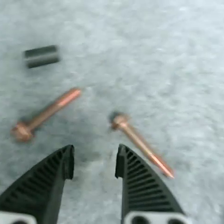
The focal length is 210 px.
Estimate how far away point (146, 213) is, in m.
0.075
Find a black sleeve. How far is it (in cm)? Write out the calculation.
Pixel: (42, 56)
Endpoints: (24, 59), (58, 53)
Size in the image = sqrt((58 - 24)^2 + (59 - 53)^2) = 35 px
Physical size: about 3.4 cm
Distance = focal length * physical size / size in the image = 210 * 3.4 / 35 = 20.4 cm
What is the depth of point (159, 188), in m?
0.091
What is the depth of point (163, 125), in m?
0.208
